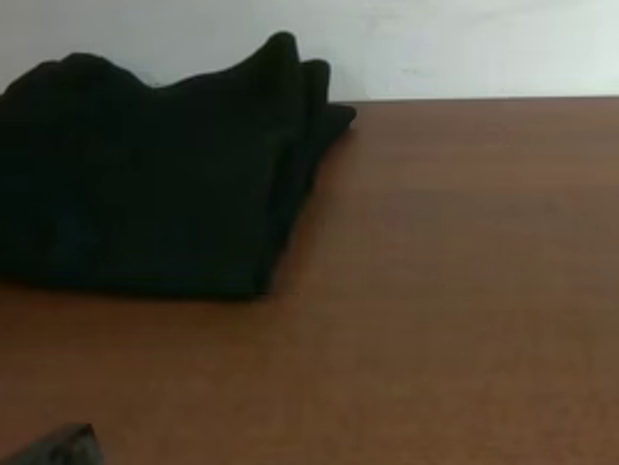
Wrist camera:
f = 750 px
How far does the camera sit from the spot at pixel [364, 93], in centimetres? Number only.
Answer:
65.7
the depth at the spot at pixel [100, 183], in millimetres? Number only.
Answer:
527
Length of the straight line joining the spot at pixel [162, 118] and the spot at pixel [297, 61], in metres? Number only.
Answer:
0.115
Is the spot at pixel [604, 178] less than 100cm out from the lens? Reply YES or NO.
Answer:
YES
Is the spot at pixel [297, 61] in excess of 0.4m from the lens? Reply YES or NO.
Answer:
YES
